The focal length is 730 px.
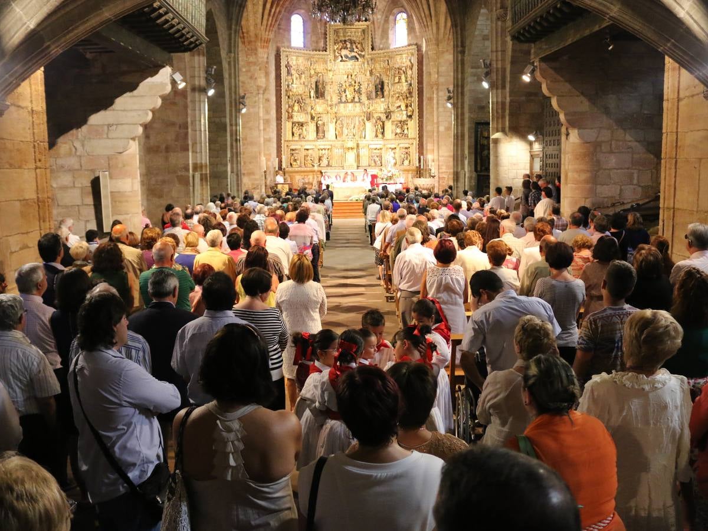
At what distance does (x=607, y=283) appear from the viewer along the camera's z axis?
4.24 metres

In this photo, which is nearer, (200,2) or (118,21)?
(118,21)

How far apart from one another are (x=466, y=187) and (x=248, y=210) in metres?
12.2

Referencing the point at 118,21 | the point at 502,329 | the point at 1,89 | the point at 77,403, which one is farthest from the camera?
the point at 118,21

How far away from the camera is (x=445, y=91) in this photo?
1156 inches

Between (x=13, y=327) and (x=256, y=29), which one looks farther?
(x=256, y=29)

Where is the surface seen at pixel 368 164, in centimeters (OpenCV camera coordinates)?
(68, -474, 3428)

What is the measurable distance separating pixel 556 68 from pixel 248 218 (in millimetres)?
6118

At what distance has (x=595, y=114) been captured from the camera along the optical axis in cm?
1238

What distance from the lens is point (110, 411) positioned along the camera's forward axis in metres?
3.04

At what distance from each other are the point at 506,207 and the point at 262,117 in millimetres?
19006

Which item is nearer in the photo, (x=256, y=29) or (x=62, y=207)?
(x=62, y=207)

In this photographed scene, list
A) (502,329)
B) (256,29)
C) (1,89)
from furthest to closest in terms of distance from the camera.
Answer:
(256,29), (1,89), (502,329)

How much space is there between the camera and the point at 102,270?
5.72 m

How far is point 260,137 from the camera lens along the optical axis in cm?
3011

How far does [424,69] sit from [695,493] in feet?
102

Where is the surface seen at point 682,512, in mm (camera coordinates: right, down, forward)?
(1509, 1135, 3350)

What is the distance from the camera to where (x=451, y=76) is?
29329 mm

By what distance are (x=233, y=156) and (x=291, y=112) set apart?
450 inches

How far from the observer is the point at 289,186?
32176 mm

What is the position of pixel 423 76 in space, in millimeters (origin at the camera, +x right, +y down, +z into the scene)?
(3148, -8558, 33044)

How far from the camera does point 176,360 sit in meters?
4.14

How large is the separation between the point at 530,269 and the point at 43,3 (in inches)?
214
